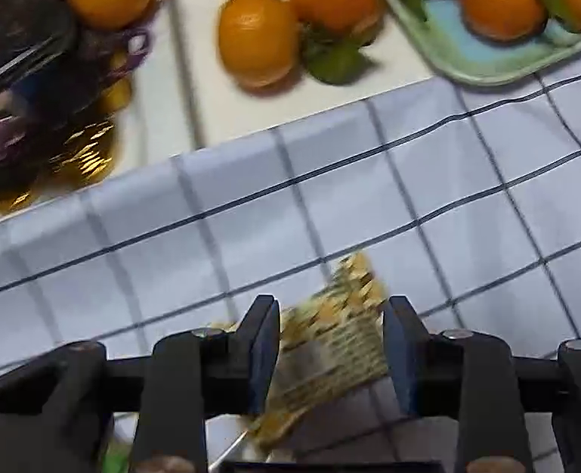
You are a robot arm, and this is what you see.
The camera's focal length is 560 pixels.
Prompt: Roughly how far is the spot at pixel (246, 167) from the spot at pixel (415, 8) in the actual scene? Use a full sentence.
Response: The spot at pixel (246, 167) and the spot at pixel (415, 8) sit about 0.105m from each other.

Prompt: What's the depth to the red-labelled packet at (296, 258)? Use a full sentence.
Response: I can't answer that: there isn't a red-labelled packet in the photo.

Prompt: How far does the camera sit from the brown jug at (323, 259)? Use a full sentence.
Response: I can't see the brown jug here.

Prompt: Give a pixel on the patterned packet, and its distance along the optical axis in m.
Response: (329, 349), 0.198m

